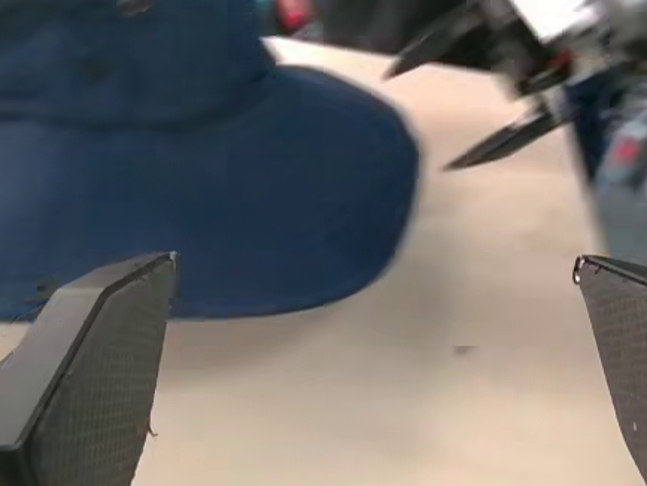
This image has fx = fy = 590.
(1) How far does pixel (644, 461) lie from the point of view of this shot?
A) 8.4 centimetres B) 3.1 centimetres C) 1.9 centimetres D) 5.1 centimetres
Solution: A
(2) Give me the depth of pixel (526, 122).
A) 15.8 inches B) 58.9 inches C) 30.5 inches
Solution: A
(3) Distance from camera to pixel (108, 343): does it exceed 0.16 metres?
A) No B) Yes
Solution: A
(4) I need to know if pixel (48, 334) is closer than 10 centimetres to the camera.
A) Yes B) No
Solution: A
